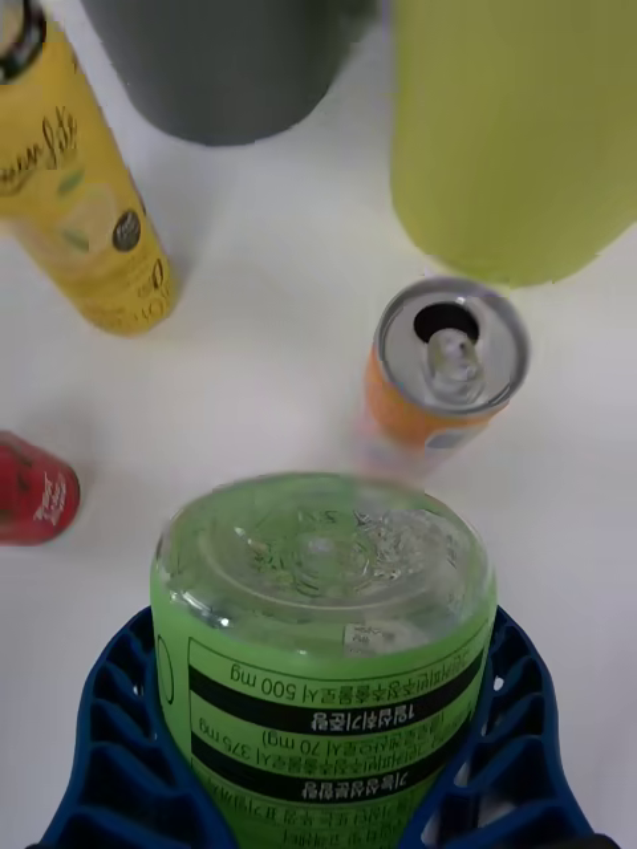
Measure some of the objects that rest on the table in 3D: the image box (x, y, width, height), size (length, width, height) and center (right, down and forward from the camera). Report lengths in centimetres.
1. orange soda can: [361, 277, 170, 199]; [5.2, 4.9, 13.2]; [4.4, -0.6, 23.6] cm

